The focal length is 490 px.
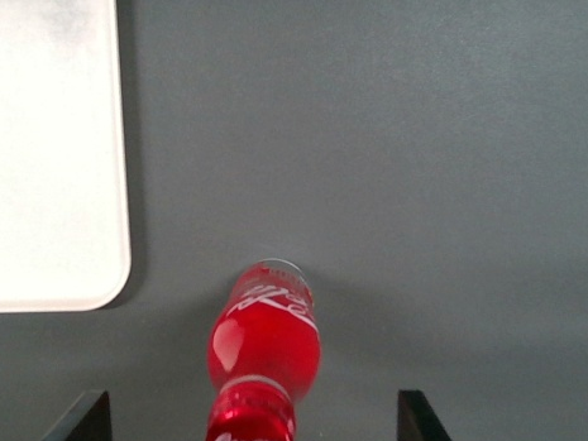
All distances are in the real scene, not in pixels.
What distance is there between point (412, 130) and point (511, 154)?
0.067 metres

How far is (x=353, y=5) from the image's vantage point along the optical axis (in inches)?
12.28

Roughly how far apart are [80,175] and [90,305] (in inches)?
3.39

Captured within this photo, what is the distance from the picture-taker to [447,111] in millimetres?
319

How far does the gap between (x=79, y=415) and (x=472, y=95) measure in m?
0.292

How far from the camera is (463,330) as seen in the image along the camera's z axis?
1.090ft

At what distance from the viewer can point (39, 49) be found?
1.009 ft

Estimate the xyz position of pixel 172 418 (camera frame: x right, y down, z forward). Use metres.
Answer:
(-0.085, 0.138, 0.332)

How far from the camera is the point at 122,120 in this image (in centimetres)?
31.3

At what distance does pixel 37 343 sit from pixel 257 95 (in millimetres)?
224

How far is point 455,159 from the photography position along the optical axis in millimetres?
322

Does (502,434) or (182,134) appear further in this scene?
(502,434)

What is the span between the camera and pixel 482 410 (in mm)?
338

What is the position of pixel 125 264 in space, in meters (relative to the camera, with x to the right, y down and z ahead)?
(-0.111, 0.029, 0.317)

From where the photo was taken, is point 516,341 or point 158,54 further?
point 516,341

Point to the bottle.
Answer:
[262,365]

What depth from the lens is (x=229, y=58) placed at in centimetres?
31.2

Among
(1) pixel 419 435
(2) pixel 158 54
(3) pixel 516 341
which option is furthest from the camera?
(3) pixel 516 341
